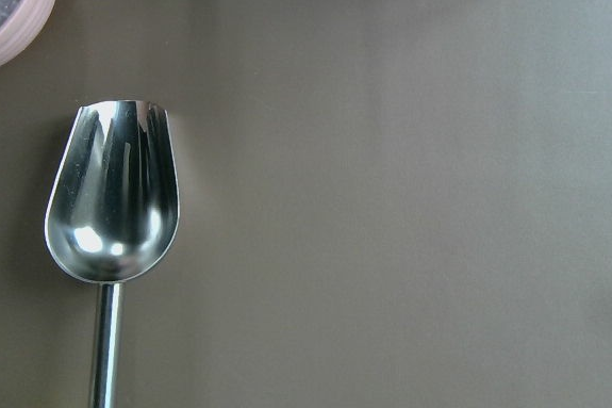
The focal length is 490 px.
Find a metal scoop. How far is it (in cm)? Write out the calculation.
Pixel: (113, 205)
Edges: (46, 232), (154, 265)
Apparent size = √((154 − 46)² + (265 − 232)²) = 113 px
Physical size ≈ 8.3 cm
Distance from the camera = focal length × physical size / apparent size = 490 × 8.3 / 113 = 36.0 cm
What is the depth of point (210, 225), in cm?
40.7
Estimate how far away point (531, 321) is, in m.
0.410
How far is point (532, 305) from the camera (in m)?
0.412
